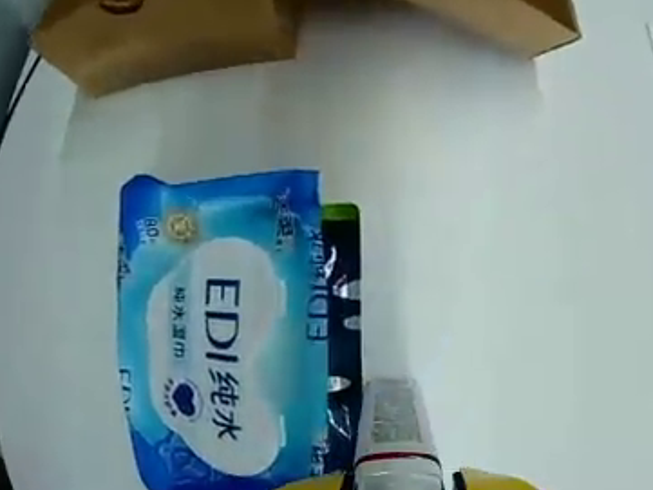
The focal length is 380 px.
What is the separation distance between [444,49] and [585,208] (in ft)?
0.421

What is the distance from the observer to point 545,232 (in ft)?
0.606

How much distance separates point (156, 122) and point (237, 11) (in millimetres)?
94

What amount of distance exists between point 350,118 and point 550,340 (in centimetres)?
16.7

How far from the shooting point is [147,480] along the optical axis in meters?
0.165

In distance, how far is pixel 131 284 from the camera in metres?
0.177

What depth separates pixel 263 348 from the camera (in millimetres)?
156

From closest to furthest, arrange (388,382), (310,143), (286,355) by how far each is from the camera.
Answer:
(286,355), (388,382), (310,143)

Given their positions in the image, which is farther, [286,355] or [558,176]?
[558,176]

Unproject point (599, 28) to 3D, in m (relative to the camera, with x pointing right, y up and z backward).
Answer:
(0.185, 0.175, -0.195)

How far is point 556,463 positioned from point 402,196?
0.599 ft

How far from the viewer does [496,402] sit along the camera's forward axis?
0.177 metres

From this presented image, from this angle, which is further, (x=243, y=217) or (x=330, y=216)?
(x=330, y=216)

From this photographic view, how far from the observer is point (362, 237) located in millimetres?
197

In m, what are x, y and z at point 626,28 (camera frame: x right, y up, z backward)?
(0.214, 0.186, -0.192)

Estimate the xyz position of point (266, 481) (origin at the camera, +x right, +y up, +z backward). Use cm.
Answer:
(-3.3, -10.7, -15.1)

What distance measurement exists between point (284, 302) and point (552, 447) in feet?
0.567

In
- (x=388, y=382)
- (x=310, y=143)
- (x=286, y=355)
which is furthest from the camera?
(x=310, y=143)

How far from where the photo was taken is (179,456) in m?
0.163

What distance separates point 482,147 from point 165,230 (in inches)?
6.68

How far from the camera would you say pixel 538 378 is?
176 mm

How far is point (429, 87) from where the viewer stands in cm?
20.3
